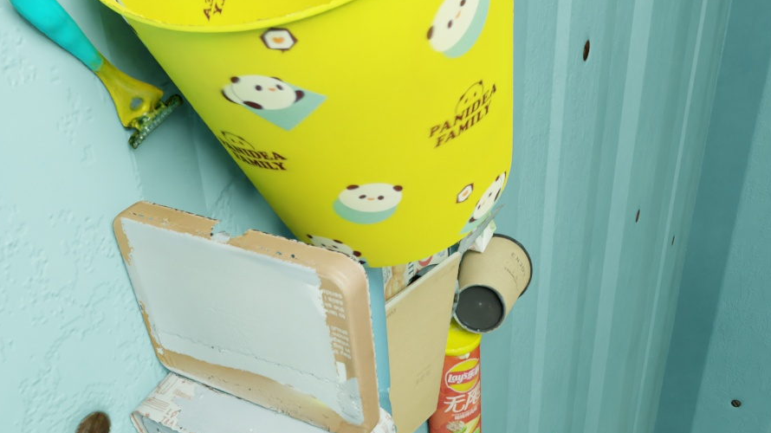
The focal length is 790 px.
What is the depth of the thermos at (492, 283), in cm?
93.3
